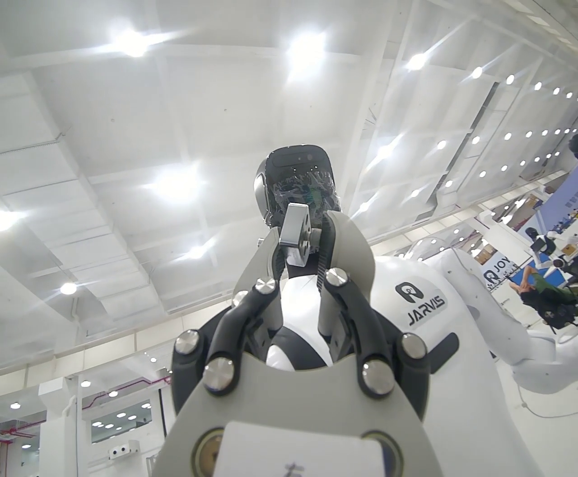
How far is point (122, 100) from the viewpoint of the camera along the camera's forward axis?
2.49m

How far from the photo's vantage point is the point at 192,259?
13.248 ft

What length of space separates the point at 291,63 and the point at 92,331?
582.6cm

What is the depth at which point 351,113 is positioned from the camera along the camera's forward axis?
340.6 cm

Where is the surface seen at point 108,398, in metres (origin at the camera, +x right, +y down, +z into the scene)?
(-4.047, 3.715, 4.117)

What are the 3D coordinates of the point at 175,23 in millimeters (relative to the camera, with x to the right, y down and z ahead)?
(-1353, -2244, 2237)

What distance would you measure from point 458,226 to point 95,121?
7525 millimetres

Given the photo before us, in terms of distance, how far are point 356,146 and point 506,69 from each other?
315.0 centimetres

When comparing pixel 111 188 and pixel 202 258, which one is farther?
pixel 202 258

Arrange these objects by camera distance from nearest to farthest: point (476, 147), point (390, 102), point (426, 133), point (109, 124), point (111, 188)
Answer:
1. point (109, 124)
2. point (111, 188)
3. point (390, 102)
4. point (426, 133)
5. point (476, 147)

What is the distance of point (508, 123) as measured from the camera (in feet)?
15.20

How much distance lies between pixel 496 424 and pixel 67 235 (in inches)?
183.02

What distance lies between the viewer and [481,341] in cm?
28.8

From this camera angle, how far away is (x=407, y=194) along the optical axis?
5.09 meters

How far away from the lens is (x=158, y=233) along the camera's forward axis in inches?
140.27

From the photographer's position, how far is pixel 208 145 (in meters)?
3.08

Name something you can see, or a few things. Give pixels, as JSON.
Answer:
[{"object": "small silver metal block", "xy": [296, 240]}]

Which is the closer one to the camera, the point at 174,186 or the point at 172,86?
the point at 172,86
